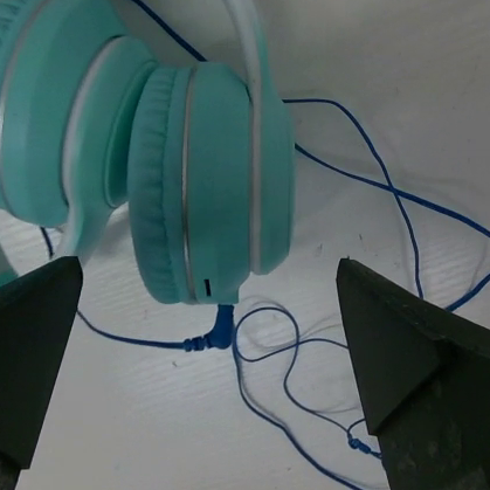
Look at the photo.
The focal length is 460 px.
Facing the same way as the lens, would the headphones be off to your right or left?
left
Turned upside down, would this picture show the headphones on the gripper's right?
yes
